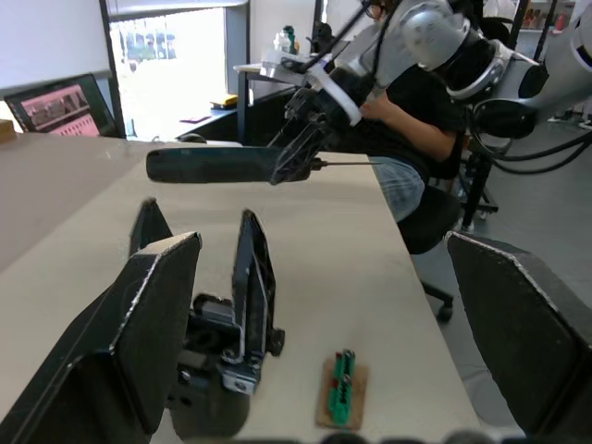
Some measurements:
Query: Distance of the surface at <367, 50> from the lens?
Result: Approximately 0.354 metres.
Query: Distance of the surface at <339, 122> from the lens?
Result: Approximately 0.359 metres.
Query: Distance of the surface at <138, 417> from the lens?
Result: Approximately 0.066 metres.
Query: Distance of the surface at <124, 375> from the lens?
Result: Approximately 0.060 metres.
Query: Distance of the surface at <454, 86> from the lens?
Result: Approximately 0.362 metres.
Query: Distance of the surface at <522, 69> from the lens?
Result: Approximately 0.337 metres.
